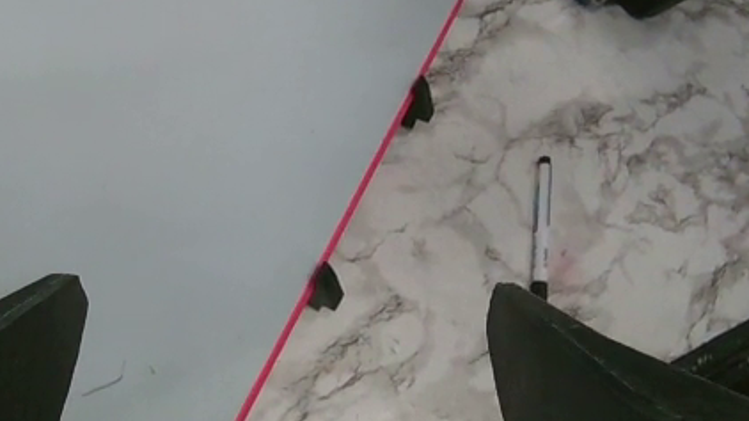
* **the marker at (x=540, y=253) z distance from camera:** 0.50 metres
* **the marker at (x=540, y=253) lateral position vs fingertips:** 0.18 metres right
